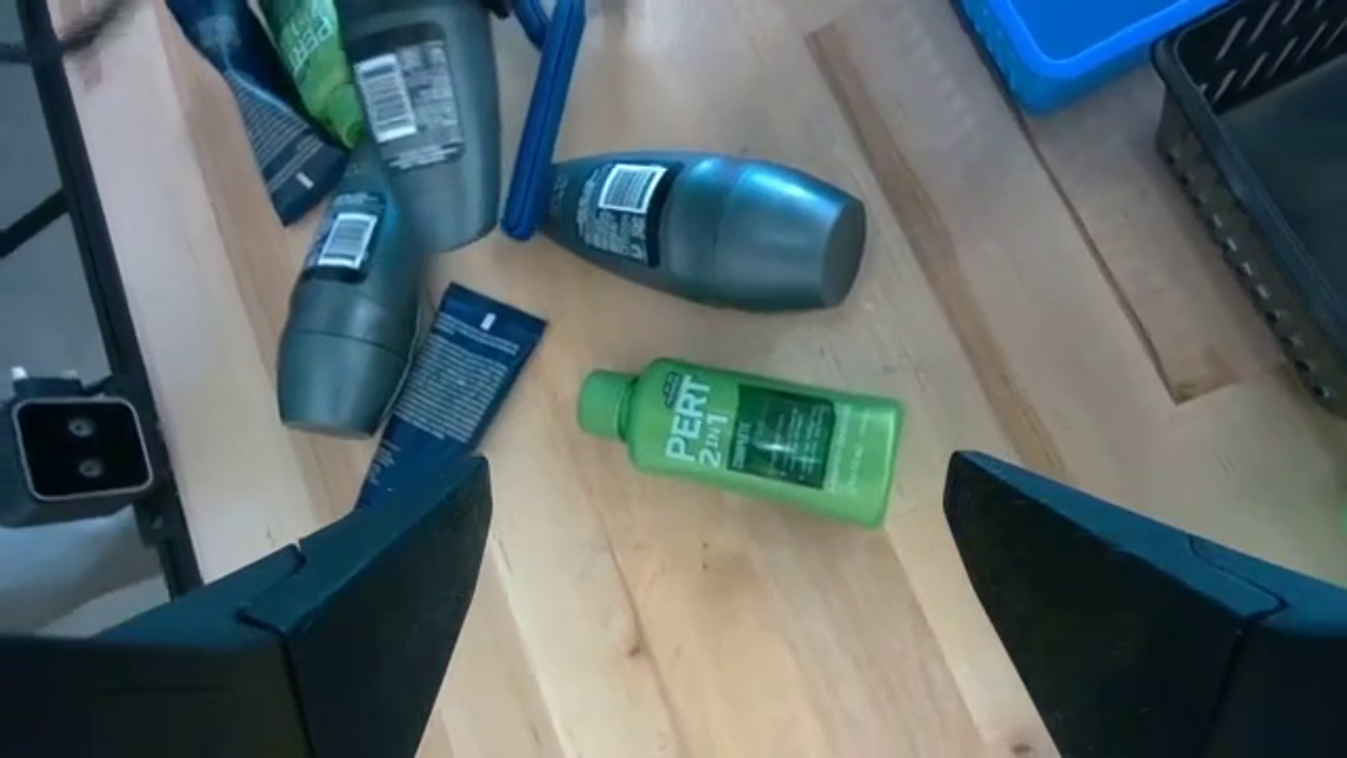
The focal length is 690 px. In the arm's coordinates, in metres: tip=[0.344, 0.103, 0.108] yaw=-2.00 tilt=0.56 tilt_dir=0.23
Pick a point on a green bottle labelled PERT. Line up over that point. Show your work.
Green bottle labelled PERT: at (750, 439)
Going straight down, the gripper lands at: (825, 465)
Offset right in the image: about -0.021 m
Offset up in the image: about 0.008 m
Image right, in the arm's axes = (cos(yaw), sin(yaw)) = (cos(-2.00), sin(-2.00)) = (-0.416, -0.909)
Image up, in the arm's axes = (-sin(yaw), cos(yaw)) = (0.909, -0.416)
Move = offset right * image right + offset up * image up = -0.021 * (-0.416, -0.909) + 0.008 * (0.909, -0.416) = (0.016, 0.016) m
Goal = tip + move = (0.344, 0.103) + (0.016, 0.016) = (0.360, 0.119) m
Distance to move = sqrt(0.016^2 + 0.016^2) = 0.023 m
Already lined up (within 0.02 m)? 0.023 >= 0.02, so no
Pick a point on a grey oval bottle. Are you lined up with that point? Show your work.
Grey oval bottle: at (695, 222)
Going straight down, the gripper lands at: (825, 465)
Offset right in the image: about -0.033 m
Offset up in the image: about 0.070 m
Image right, in the arm's axes = (cos(yaw), sin(yaw)) = (cos(-2.00), sin(-2.00)) = (-0.416, -0.909)
Image up, in the arm's axes = (-sin(yaw), cos(yaw)) = (0.909, -0.416)
Move = offset right * image right + offset up * image up = -0.033 * (-0.416, -0.909) + 0.070 * (0.909, -0.416) = (0.077, 0.001) m
Goal = tip + move = (0.344, 0.103) + (0.077, 0.001) = (0.421, 0.104) m
Distance to move = sqrt(0.077^2 + 0.001^2) = 0.077 m
Lined up (within 0.02 m)? 0.077 >= 0.02, so no
